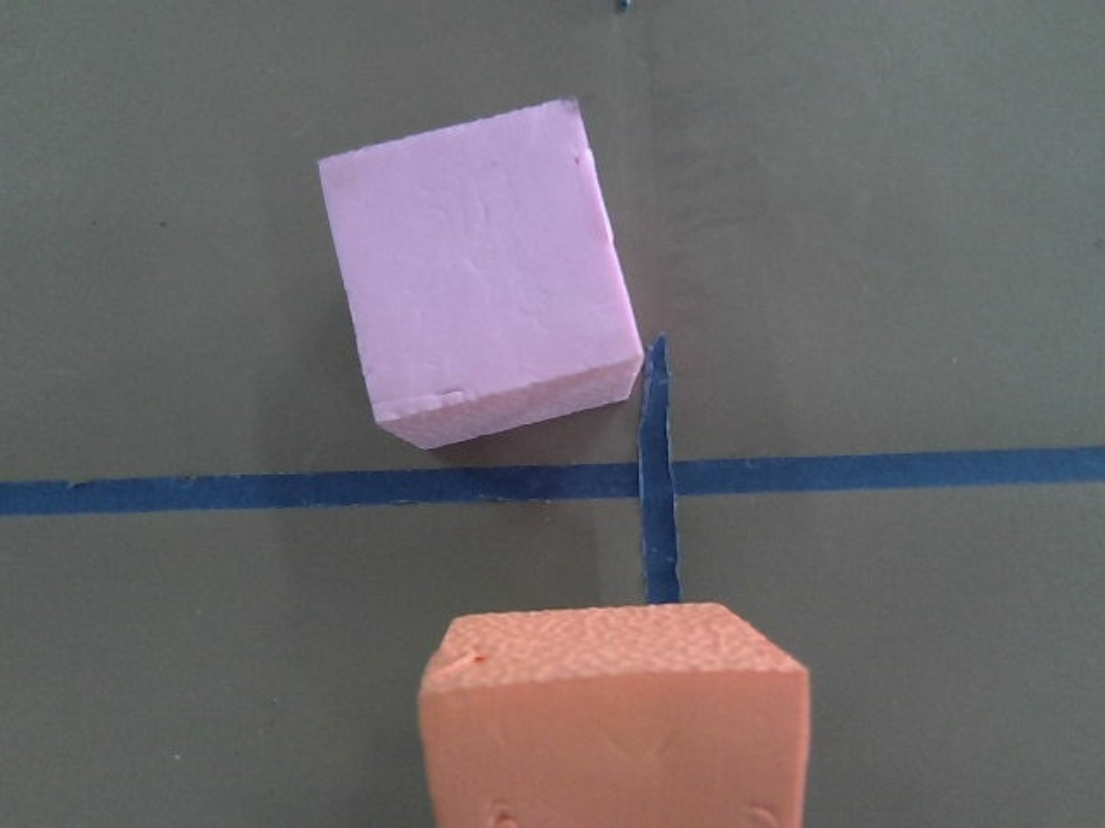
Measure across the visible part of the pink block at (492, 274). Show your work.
True span ≈ 5.8 cm
Edges: (352, 310), (613, 244)
Span in pixels = √((613 - 352)² + (310 - 244)²) = 269 px
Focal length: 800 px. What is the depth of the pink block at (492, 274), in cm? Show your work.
Depth = focal length · true span / span in pixels = 800 · 5.8 / 269 = 17.2 cm
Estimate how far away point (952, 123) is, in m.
0.239
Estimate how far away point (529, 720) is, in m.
0.118
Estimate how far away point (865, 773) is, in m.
0.213
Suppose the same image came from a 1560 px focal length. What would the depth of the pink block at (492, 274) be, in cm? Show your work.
Depth = focal length · true span / span in pixels = 1560 · 5.8 / 269 = 33.6 cm
